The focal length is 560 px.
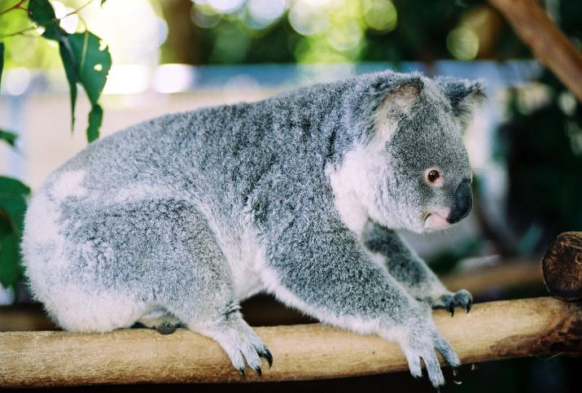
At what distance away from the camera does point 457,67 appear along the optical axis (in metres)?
6.12

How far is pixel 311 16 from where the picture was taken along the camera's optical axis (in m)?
9.13

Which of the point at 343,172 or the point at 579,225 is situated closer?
the point at 343,172

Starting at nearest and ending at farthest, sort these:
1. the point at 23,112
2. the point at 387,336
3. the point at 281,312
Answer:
the point at 387,336, the point at 281,312, the point at 23,112

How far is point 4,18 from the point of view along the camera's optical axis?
4766mm

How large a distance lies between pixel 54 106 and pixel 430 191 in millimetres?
4858

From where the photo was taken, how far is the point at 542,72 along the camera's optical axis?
5.77m

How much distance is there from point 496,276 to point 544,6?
261 cm

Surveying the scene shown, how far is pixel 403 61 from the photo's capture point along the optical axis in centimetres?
600

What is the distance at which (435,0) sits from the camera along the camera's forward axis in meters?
5.57

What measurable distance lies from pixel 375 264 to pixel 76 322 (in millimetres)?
1293

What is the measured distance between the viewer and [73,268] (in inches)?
90.0

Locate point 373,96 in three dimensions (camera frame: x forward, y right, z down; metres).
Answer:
(2.28, 0.34, -0.41)

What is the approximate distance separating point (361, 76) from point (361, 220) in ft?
2.28

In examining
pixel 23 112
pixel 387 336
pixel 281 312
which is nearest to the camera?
pixel 387 336

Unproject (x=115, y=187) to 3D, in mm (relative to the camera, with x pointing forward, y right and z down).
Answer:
(2395, -756, -38)

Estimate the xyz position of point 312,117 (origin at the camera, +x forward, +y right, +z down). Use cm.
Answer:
(261, 10, -37)

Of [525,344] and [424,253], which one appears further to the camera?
[424,253]

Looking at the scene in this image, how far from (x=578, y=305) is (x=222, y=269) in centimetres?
159

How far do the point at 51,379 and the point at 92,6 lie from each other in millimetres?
5390

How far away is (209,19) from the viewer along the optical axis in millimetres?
8789

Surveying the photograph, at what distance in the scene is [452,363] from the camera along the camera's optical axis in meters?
2.27

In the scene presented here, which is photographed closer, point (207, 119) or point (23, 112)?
point (207, 119)
